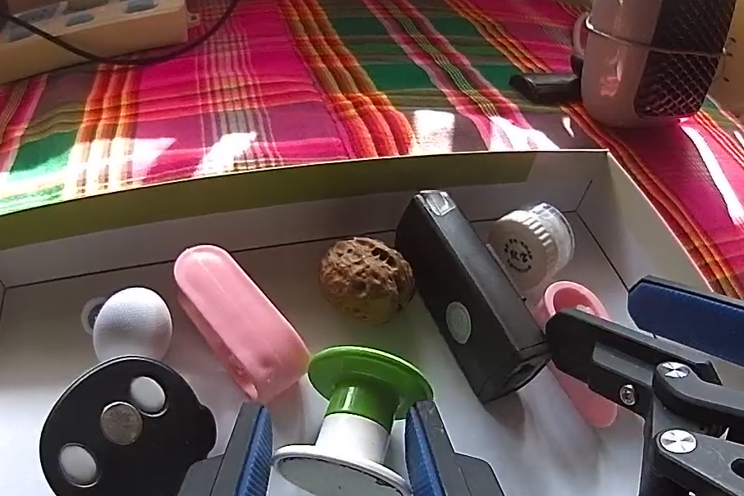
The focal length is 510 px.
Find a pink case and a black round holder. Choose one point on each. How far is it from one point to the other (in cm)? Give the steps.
Pink case: pixel (229, 310), depth ≈ 13.3 cm
Black round holder: pixel (129, 428), depth ≈ 10.9 cm
Offset in the image plane ≈ 3.4 cm
Depth offset = 13.3 - 10.9 = 2.4 cm
Straight-line distance = √(offset in the image plane² + depth offset²) = √(3.4² + 2.4²) = 4.2 cm
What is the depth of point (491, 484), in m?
0.088
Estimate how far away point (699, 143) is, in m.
0.275
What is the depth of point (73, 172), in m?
0.199
